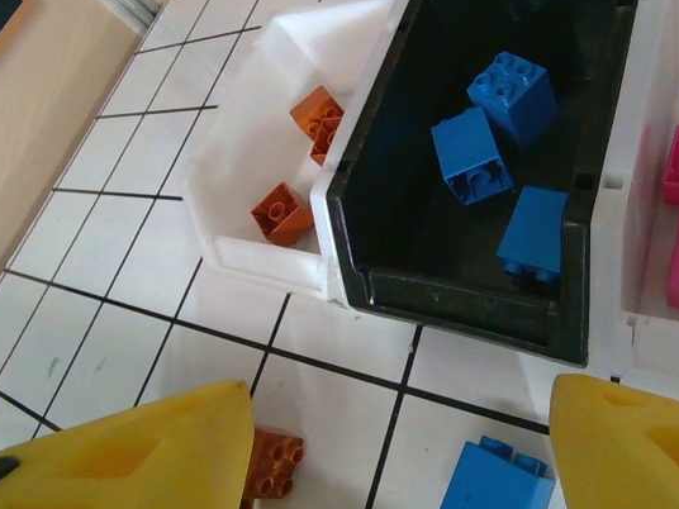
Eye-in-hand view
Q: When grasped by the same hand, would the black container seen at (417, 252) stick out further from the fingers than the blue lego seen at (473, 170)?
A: Yes
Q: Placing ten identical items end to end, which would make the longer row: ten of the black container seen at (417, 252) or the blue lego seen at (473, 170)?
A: The black container
